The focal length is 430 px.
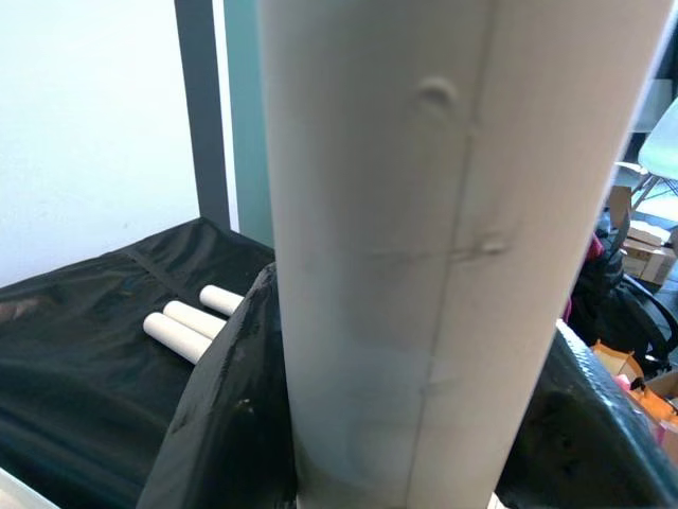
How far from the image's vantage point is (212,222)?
767 mm

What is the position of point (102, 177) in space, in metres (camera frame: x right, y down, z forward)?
(-0.340, -0.105, 0.593)

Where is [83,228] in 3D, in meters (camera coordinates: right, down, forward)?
(-0.362, -0.034, 0.586)

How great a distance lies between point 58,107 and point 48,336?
285 millimetres

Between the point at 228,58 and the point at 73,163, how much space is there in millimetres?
313

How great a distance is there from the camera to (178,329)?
0.444 meters

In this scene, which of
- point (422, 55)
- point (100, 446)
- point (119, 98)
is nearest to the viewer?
point (422, 55)

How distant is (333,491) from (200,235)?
0.657 metres

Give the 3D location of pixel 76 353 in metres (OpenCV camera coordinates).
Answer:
(-0.265, 0.099, 0.418)

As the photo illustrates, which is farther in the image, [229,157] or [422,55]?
[229,157]

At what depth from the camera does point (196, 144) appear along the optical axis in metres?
0.713

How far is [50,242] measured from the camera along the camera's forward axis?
1.816ft

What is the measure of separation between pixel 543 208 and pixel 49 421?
16.64 inches

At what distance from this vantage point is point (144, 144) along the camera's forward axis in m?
0.636

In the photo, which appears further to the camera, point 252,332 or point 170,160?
point 170,160

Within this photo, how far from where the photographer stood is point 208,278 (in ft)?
1.859

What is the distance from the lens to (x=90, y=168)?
57.7cm

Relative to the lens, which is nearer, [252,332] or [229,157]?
[252,332]

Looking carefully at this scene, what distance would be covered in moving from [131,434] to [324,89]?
378 millimetres

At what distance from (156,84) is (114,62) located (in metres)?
0.067

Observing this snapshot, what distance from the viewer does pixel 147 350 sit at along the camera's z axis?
0.433m

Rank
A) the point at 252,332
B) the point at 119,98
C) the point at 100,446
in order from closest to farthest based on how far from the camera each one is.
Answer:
1. the point at 252,332
2. the point at 100,446
3. the point at 119,98

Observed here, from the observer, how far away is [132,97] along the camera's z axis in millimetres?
604
